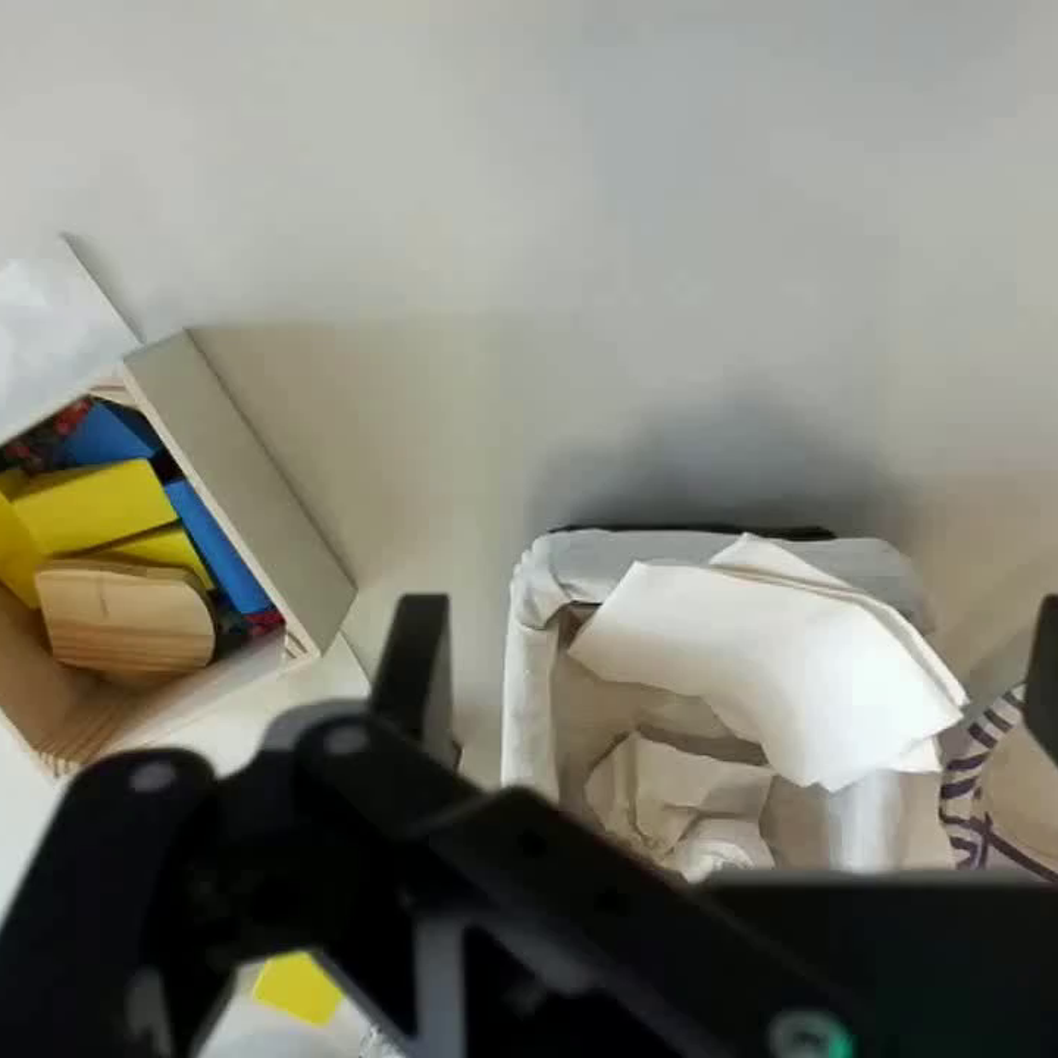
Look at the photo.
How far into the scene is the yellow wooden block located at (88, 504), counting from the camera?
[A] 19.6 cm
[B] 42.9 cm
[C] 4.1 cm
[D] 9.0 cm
B
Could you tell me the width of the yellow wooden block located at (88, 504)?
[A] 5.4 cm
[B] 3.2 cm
B
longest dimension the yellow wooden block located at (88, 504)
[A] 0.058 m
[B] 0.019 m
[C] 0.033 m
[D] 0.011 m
A
